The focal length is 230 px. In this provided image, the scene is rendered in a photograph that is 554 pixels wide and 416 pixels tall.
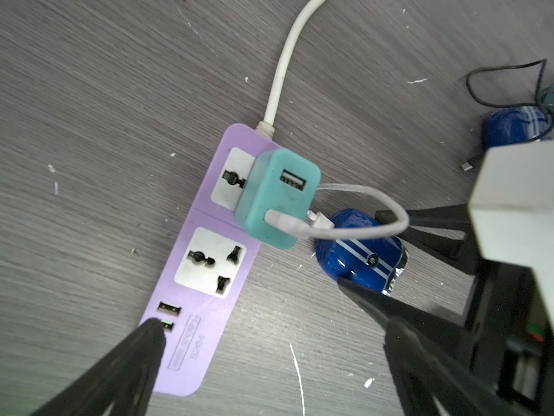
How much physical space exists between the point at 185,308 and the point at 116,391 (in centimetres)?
6.0

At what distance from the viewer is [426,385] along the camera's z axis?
0.228 ft

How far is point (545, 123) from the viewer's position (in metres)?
0.23

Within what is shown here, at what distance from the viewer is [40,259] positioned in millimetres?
135

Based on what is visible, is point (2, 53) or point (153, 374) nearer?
point (153, 374)

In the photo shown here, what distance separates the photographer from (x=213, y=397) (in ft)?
0.59

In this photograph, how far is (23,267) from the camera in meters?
0.13

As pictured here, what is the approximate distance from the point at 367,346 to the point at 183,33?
28.2 cm

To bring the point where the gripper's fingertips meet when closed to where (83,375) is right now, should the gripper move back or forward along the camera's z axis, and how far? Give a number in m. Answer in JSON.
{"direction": "back", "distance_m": 0.030}

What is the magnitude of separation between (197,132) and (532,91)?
0.37 meters

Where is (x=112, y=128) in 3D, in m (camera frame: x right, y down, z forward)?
(-0.103, -0.047, 0.140)

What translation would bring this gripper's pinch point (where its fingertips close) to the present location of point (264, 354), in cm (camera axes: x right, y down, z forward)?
(-0.8, 6.2, 9.4)

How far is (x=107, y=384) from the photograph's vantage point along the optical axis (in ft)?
0.23

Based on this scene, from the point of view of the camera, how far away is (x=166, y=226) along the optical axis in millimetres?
156

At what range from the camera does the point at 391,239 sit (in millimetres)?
172

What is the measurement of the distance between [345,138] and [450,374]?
0.16 m

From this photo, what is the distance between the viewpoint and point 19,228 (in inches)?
5.12

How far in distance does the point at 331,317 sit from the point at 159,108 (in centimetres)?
20.4

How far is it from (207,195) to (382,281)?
13.4cm

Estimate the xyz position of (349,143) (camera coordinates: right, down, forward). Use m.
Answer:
(0.061, -0.052, 0.197)

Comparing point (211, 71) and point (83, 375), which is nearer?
point (83, 375)

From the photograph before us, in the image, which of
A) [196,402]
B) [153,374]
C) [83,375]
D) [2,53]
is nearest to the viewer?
[83,375]

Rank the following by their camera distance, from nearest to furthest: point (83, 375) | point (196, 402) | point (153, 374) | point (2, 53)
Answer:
1. point (83, 375)
2. point (153, 374)
3. point (2, 53)
4. point (196, 402)

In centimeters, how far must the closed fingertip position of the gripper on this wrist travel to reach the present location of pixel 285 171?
6.3

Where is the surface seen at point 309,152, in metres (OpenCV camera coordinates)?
(0.026, -0.042, 0.186)

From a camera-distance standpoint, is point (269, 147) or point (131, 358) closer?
point (131, 358)

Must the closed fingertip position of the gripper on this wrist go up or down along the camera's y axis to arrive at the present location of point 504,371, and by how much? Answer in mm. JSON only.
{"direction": "down", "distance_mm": 22}
